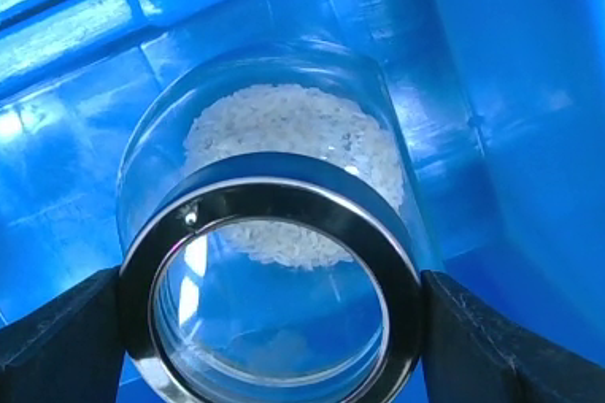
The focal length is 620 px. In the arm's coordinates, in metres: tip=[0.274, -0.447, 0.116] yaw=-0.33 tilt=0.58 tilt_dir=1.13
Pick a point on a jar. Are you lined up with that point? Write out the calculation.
Jar: pixel (273, 237)
Going straight down, the gripper lands at: (273, 282)
Offset right in the picture ≈ 0.000 m
Offset up in the picture ≈ 0.013 m
Picture right, in the arm's axes = (cos(yaw), sin(yaw)) = (cos(-0.33), sin(-0.33)) = (0.946, -0.324)
Picture up, in the arm's axes = (-sin(yaw), cos(yaw)) = (0.324, 0.946)
Move = offset right × picture right + offset up × picture up = 0.000 × (0.946, -0.324) + 0.013 × (0.324, 0.946) = (0.004, 0.012) m
Target = tip + move = (0.274, -0.447) + (0.004, 0.012) = (0.278, -0.435) m
Distance to move = √(0.004² + 0.012²) = 0.013 m
Lined up (within 0.02 m)? 0.013 < 0.02, so yes
